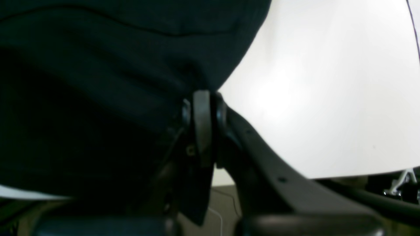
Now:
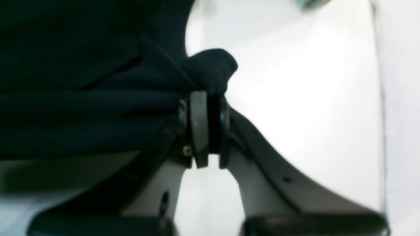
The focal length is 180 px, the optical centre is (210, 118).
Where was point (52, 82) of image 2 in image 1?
out of view
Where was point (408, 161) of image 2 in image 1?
out of view
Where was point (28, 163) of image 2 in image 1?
out of view
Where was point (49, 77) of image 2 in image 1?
out of view
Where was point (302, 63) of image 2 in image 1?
out of view
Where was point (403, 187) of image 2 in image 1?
out of view
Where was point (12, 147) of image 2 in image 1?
out of view
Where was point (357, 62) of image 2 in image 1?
out of view
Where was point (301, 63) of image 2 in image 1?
out of view
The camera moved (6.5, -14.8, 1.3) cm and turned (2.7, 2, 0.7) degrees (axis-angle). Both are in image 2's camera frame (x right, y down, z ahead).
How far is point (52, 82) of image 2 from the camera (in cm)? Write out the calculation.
In image 1: out of view, so can't triangulate
Estimated depth ≈ 13.2 cm
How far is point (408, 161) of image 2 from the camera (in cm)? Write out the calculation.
In image 1: out of view, so can't triangulate
Estimated depth ≈ 27.2 cm
